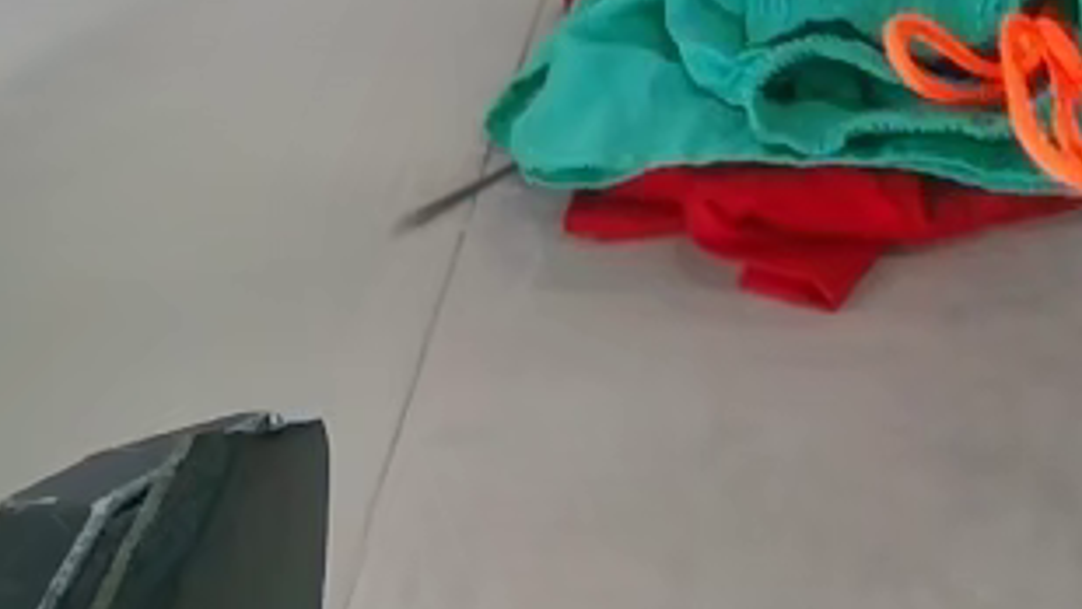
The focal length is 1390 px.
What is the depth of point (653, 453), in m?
0.381
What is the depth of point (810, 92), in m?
0.407
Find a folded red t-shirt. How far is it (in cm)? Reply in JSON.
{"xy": [751, 222], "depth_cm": 41.8}
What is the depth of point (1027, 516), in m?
0.331
